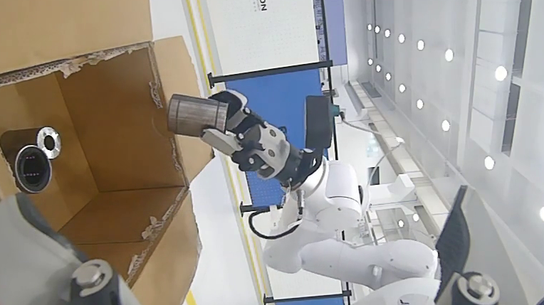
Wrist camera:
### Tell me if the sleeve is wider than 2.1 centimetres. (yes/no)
Yes.

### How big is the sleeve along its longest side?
7.6 centimetres.

